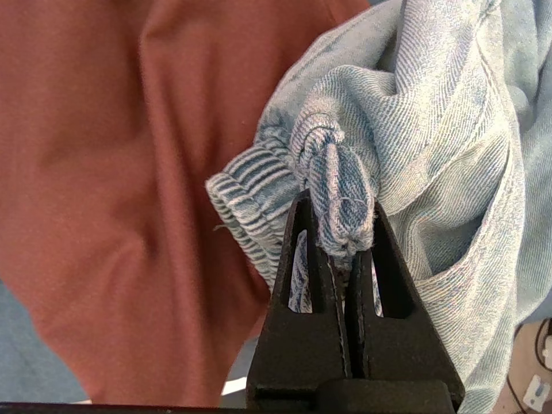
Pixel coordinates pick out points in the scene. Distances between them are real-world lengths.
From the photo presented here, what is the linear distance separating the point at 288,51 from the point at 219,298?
0.482 feet

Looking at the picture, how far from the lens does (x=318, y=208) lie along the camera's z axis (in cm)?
11.6

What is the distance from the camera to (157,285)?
206 mm

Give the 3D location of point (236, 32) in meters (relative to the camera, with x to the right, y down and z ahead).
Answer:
(-0.020, -0.093, 0.203)

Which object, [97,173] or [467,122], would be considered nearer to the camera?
[467,122]

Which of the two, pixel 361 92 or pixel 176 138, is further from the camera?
pixel 176 138

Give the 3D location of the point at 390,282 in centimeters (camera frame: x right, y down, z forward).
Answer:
(3.1, 2.0, 9.8)

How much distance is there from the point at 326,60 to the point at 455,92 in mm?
57

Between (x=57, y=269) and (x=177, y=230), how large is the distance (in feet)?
0.195

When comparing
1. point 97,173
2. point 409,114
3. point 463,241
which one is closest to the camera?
point 409,114

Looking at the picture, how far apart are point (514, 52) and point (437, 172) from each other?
0.566ft

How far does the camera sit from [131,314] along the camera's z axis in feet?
0.669

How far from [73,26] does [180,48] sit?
0.047 meters

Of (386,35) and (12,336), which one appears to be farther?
(12,336)

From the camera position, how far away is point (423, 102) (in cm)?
13.1

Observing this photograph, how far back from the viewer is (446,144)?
13.8 centimetres

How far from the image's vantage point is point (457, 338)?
0.144m

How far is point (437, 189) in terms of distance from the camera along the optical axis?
15.1cm

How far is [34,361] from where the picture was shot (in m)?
0.222

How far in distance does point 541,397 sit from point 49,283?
4.942 ft

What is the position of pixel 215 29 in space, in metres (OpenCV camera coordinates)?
(-0.031, -0.093, 0.199)

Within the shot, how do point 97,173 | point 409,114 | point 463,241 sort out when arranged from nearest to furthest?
point 409,114, point 463,241, point 97,173

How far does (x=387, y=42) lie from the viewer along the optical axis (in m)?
0.163
